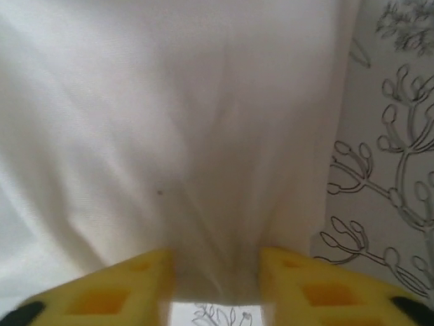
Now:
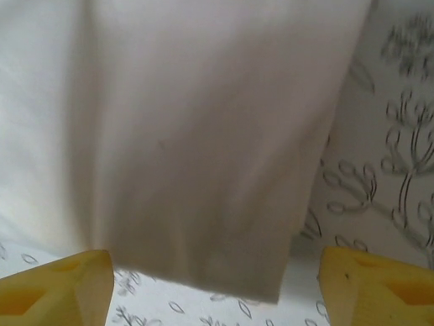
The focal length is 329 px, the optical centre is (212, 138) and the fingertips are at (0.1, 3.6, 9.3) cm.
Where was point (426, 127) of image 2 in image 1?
[422, 104]
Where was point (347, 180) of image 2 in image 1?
[343, 159]
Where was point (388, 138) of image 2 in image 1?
[384, 116]
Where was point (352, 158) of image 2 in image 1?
[347, 136]
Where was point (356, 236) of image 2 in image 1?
[352, 217]
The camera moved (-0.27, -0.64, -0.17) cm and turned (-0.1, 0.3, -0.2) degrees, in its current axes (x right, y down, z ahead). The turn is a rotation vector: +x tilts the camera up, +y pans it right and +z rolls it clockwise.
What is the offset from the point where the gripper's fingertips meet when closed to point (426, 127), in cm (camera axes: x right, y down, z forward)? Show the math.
Same point in image 1: (422, 104)
Lens distortion: small
With the camera's turn undone = (422, 104) rotated by (0.1, -0.3, 0.2) degrees = (420, 104)
Shift in y = 104 − 127 = -23 px
Pixels from centre = 104 − 138 = -34 px
Depth = (focal length × move down − pixels from centre × move ahead) ÷ shift = (329 × (-0.64) − (-34) × (-0.17)) ÷ (-23) = (-210.56 − 5.78) ÷ (-23) = -216.34 ÷ (-23) = 9.4 cm
Right of the camera = (x − centre x) × depth ÷ focal length = (426 − 212) × 9.4 ÷ 329 = 6.1 cm
Down from the camera = (y − centre y) × depth ÷ focal length = (127 − 138) × 9.4 ÷ 329 = -0.3 cm
From the fingertips = (right, down, depth) − fingertips = (6.1, -0.3, 9.4) − (0.1, 3.6, 9.3) = (6.0, -3.9, 0.1) cm
Between the fingers? no
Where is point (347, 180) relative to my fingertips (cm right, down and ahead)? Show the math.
Same point in image 1: (343, 159)
Lens distortion: small
With the camera's turn undone = (343, 159) rotated by (0.1, -0.3, 0.2) degrees = (341, 159)
Shift in y = 159 − 180 = -21 px
Pixels from centre = 159 − 138 = 21 px
Depth = (focal length × move down − pixels from centre × move ahead) ÷ shift = (329 × (-0.64) − 21 × (-0.17)) ÷ (-21) = (-210.56 − (-3.57)) ÷ (-21) = -206.99 ÷ (-21) = 9.9 cm
Right of the camera = (x − centre x) × depth ÷ focal length = (347 − 212) × 9.9 ÷ 329 = 4.1 cm
Down from the camera = (y − centre y) × depth ÷ focal length = (180 − 138) × 9.9 ÷ 329 = 1.3 cm
From the fingertips = (right, down, depth) − fingertips = (4.1, 1.3, 9.9) − (0.1, 3.6, 9.3) = (4.0, -2.3, 0.6) cm
Between the fingers? maybe
